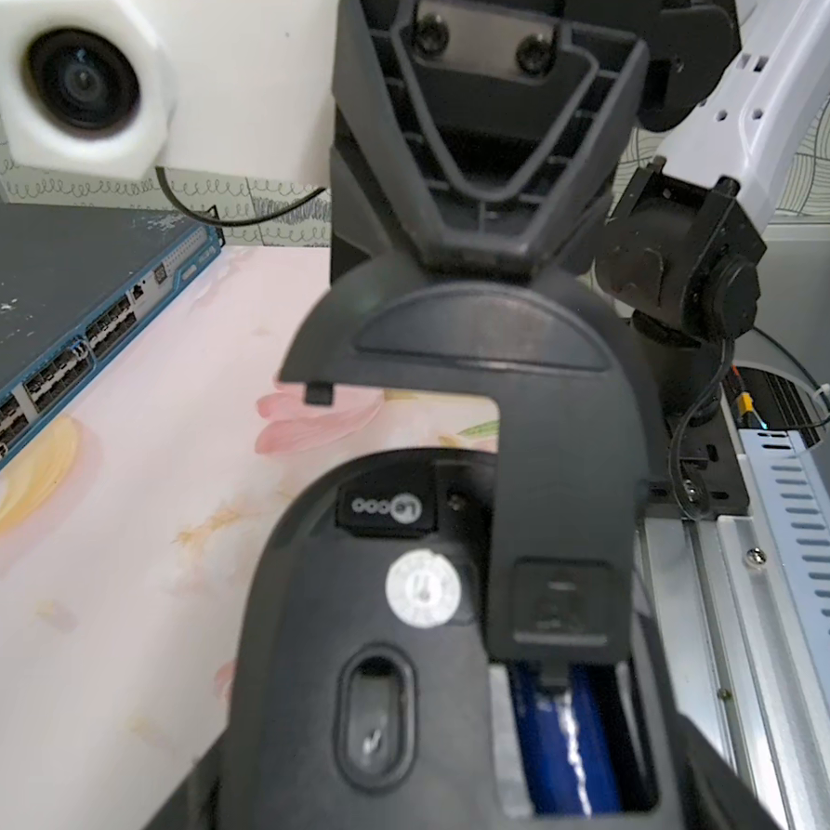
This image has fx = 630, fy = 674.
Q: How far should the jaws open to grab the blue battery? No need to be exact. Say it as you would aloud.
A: one centimetre
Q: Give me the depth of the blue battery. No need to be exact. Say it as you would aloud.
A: seven centimetres
